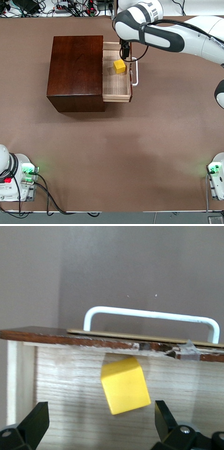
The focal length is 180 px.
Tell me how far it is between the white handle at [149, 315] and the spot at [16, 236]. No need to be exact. roughly 11 inches
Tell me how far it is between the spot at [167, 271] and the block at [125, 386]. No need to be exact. roughly 10 inches
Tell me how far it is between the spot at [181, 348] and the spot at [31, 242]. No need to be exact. roughly 13 inches
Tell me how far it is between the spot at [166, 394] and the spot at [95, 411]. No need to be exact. roughly 4 inches
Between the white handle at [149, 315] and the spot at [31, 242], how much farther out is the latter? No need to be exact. roughly 5 inches
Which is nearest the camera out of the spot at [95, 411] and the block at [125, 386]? the block at [125, 386]
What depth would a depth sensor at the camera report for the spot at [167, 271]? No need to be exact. roughly 13 inches
